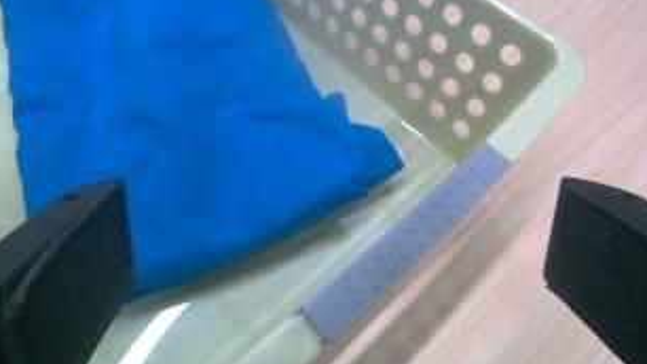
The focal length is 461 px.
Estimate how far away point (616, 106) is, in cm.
27.6
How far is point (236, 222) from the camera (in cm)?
18.1
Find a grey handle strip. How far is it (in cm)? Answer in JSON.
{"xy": [405, 242], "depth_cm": 11.9}
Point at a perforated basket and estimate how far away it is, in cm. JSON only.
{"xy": [436, 30], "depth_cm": 20.5}
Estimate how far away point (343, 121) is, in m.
0.21
